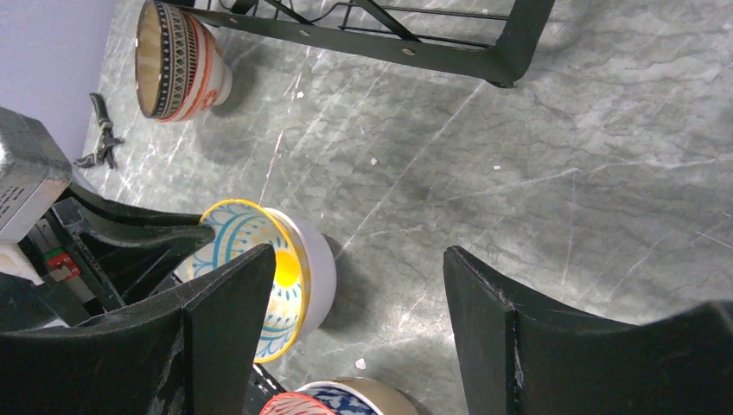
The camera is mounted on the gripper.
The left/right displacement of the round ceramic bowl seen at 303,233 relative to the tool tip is 47 millimeters to the left.
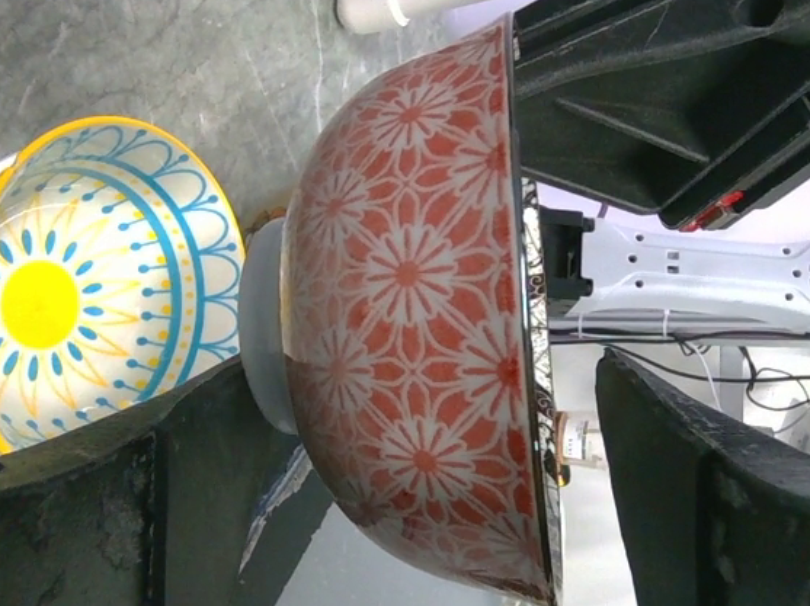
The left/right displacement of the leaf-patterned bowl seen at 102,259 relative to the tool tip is 134 millimeters to the left.
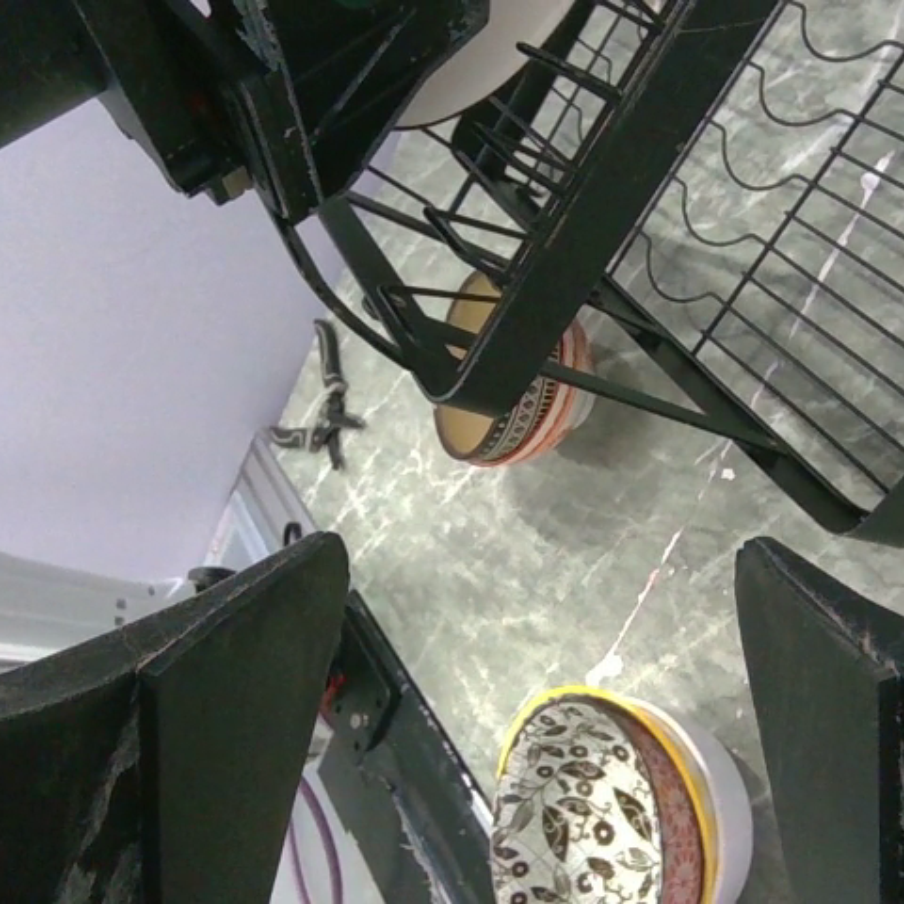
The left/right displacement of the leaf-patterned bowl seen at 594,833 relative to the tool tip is 16 millimeters to the right.
